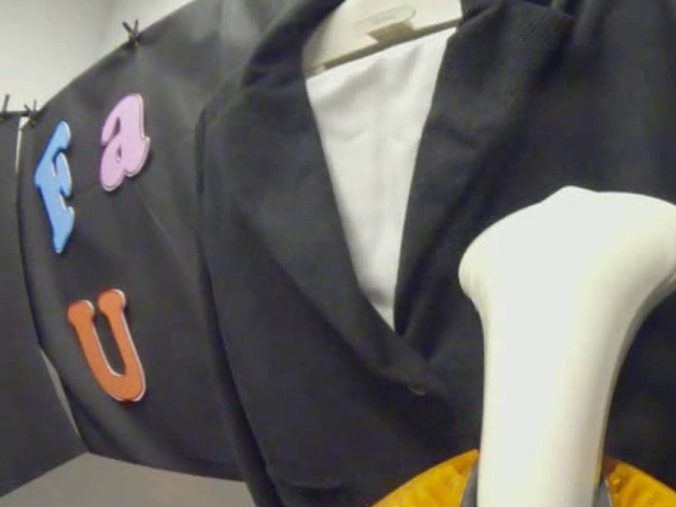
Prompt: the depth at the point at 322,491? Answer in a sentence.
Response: The estimated depth of the point at 322,491 from the camera is 28.8cm.

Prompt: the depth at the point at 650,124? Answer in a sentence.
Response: The estimated depth of the point at 650,124 from the camera is 17.5cm.

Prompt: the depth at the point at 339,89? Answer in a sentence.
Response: The estimated depth of the point at 339,89 from the camera is 29.7cm.

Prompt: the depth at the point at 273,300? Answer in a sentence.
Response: The estimated depth of the point at 273,300 from the camera is 29.8cm.

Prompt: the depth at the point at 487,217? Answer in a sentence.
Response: The estimated depth of the point at 487,217 from the camera is 22.6cm.

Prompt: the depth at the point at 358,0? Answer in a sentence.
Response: The estimated depth of the point at 358,0 from the camera is 31.6cm.

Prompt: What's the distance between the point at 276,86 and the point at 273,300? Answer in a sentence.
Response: As the crow flies, the point at 276,86 to the point at 273,300 is 16.5cm.

